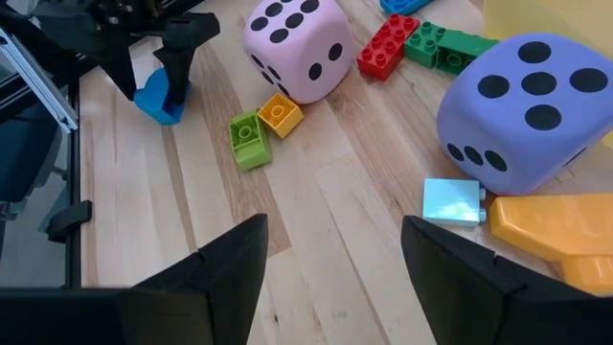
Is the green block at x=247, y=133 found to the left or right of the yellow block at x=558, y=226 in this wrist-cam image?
left
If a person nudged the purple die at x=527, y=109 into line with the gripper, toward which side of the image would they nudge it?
left
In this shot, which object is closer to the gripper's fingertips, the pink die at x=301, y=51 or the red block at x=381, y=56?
the pink die
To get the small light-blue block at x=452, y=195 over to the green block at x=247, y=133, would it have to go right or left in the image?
left
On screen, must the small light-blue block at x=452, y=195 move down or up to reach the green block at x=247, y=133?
up
